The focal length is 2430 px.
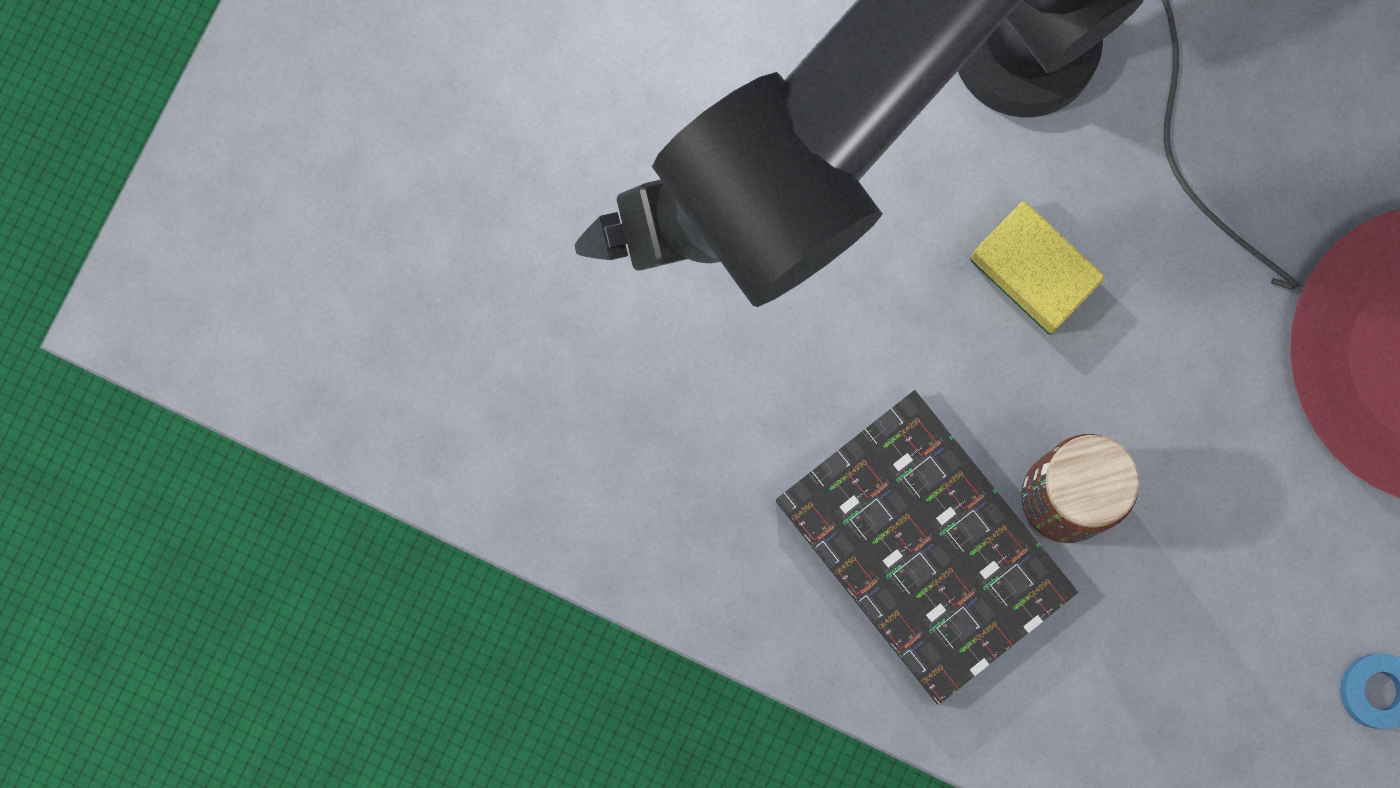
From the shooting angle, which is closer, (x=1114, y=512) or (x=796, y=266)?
(x=796, y=266)

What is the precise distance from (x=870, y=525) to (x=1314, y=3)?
1.989ft

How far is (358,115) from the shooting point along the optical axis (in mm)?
2109

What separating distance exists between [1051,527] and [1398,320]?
36.6 cm

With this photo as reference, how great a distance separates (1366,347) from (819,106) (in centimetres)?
83.1

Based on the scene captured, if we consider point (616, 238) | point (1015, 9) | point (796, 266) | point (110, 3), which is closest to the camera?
point (796, 266)

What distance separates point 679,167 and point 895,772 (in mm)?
1622

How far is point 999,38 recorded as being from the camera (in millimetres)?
2035

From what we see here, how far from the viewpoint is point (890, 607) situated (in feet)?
6.640

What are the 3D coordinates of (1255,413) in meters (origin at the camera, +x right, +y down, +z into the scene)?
(0.474, 0.017, 2.076)

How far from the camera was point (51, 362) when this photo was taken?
2993 millimetres

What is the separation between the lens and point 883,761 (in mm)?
2930

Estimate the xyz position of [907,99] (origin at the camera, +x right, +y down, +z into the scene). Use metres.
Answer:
(0.123, -0.174, 1.441)

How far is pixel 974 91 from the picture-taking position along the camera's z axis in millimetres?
2098

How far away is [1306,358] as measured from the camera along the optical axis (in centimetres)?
206.3

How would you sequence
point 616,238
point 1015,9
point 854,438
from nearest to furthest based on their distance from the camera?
point 616,238
point 1015,9
point 854,438

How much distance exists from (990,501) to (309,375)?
0.587 metres

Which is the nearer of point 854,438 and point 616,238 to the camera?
point 616,238

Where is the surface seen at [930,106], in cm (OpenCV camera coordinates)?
(20.0, -24.9, 211.2)

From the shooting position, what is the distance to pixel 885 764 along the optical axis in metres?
2.930

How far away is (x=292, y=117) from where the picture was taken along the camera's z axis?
2.108 metres

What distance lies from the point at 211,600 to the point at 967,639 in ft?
4.067
